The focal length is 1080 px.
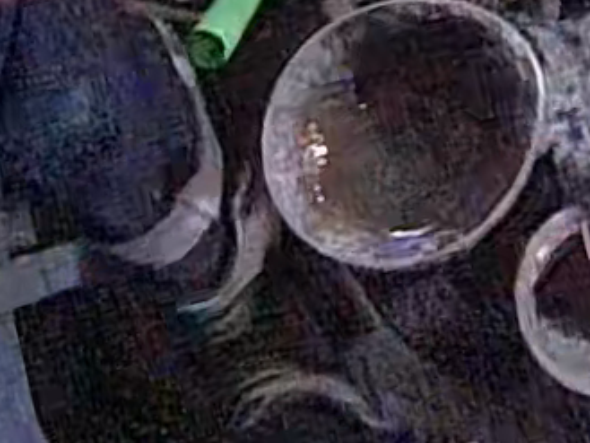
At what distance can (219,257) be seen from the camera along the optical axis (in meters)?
0.817

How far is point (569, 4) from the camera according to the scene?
470mm

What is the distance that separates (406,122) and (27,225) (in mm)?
206

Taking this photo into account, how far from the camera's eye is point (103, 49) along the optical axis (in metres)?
0.660

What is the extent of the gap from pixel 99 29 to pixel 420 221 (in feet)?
0.845

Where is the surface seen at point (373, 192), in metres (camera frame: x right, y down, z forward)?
(0.037, -0.014, 0.510)

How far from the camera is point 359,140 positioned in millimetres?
507

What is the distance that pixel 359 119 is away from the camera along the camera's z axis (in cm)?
50.5

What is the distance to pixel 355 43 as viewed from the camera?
0.491 metres

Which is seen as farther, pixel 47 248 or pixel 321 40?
pixel 47 248

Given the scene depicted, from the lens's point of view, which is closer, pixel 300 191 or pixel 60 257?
pixel 300 191

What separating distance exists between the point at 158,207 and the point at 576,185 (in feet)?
1.175

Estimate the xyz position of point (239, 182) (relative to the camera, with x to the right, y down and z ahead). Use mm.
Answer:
(-42, -30, 810)

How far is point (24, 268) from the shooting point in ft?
1.789

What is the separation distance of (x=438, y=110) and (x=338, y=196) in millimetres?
64

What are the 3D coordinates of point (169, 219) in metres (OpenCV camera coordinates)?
(-0.089, -0.001, 0.768)

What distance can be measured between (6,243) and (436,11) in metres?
0.240

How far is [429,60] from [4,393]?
251mm

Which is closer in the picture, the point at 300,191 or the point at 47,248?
the point at 300,191

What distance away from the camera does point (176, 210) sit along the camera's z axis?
2.517ft

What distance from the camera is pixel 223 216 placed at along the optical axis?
81.0cm
